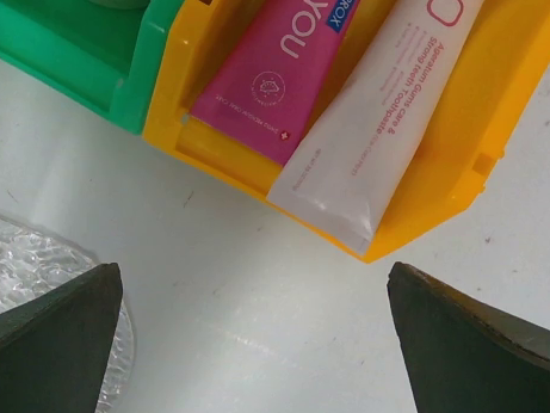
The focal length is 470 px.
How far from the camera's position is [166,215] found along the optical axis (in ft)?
0.788

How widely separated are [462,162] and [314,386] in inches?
5.95

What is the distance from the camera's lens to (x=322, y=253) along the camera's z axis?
24.9 cm

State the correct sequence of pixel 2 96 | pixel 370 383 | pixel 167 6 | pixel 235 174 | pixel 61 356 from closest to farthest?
pixel 61 356 → pixel 167 6 → pixel 235 174 → pixel 2 96 → pixel 370 383

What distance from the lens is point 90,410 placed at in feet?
0.393

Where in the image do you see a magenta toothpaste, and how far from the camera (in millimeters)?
(282, 38), 188 millimeters

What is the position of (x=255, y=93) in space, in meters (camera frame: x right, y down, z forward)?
(-0.008, -0.045, 0.189)

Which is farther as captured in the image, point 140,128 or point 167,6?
point 140,128

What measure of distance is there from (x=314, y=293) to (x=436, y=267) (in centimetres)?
6.7

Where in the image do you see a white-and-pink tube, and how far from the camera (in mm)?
(394, 86), 191 mm

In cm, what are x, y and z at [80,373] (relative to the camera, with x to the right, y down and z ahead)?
(-4.9, 4.1, 11.3)

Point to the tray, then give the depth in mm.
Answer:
(79, 62), 188 mm

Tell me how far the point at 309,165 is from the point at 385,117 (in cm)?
3.7

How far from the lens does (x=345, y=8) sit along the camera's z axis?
0.628 ft

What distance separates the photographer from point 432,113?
19.9 cm

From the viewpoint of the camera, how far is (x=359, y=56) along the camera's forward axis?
0.725 feet

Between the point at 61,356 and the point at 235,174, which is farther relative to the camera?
the point at 235,174

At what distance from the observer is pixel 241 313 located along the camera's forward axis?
0.818 ft

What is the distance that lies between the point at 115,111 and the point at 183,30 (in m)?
0.060

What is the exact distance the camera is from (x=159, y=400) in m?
0.252

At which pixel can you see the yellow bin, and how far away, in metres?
[537,38], 0.166 metres
